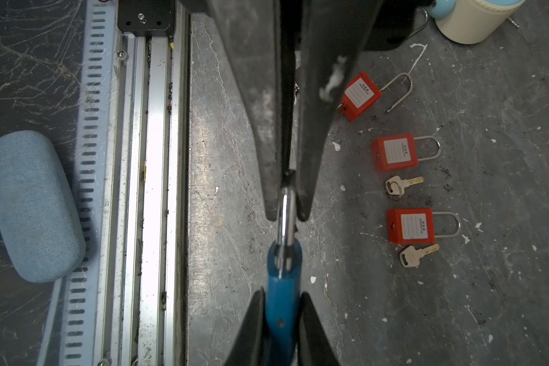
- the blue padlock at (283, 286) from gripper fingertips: 3.0 centimetres.
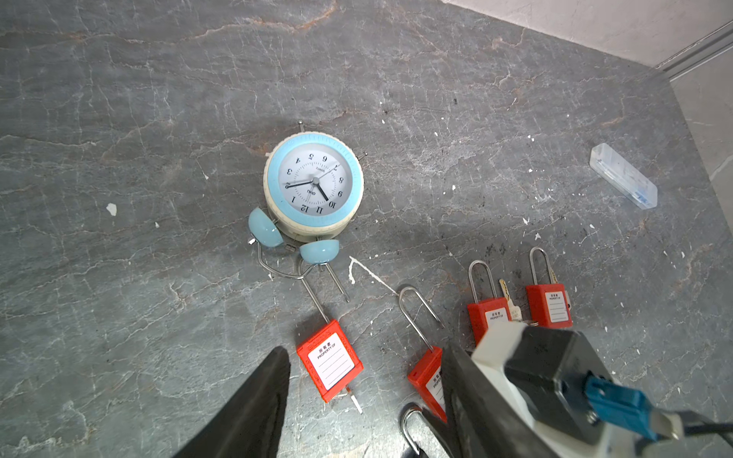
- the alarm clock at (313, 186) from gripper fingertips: 14.7 centimetres.
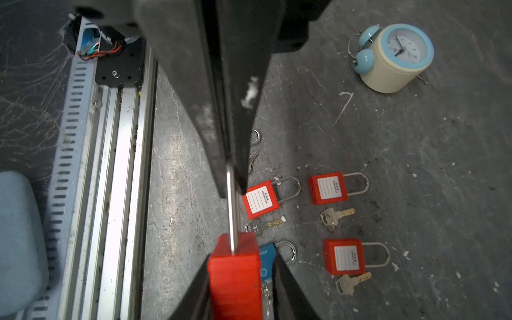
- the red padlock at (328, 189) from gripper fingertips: 19.9 centimetres.
